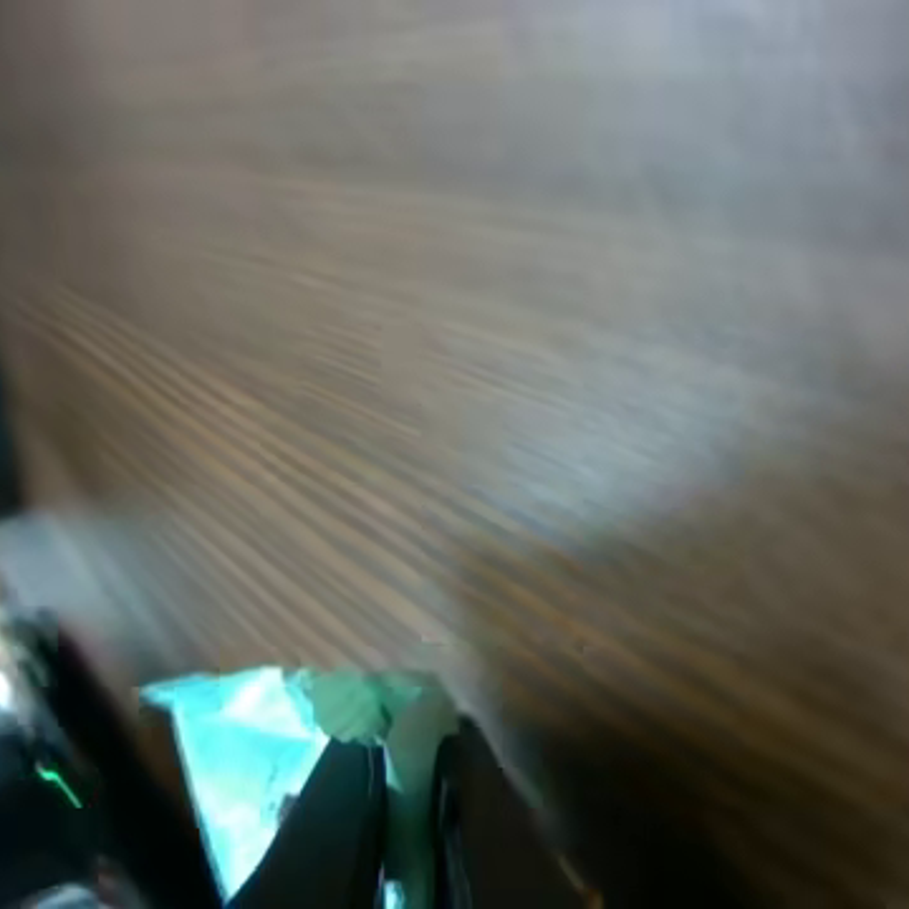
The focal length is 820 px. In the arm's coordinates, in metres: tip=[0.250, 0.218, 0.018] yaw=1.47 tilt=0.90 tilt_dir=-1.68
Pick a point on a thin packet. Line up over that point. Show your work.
Thin packet: at (258, 743)
Where the gripper would land: (593, 648)
Error right in the image ≈ -0.021 m
Error up in the image ≈ -0.010 m
Image right, in the arm's axes = (cos(yaw), sin(yaw)) = (cos(1.47), sin(1.47)) = (0.101, 0.995)
Image up, in the arm's axes = (-sin(yaw), cos(yaw)) = (-0.995, 0.101)
Move = error right × image right + error up × image up = -0.021 × (0.101, 0.995) + (-0.010) × (-0.995, 0.101) = (0.008, -0.022) m
New position = tip + move = (0.250, 0.218) + (0.008, -0.022) = (0.258, 0.196) m
Length of the move = √(0.008² + (-0.022)²) = 0.023 m
Already lined up (within 0.02 m)? 0.023 ≥ 0.02, so no
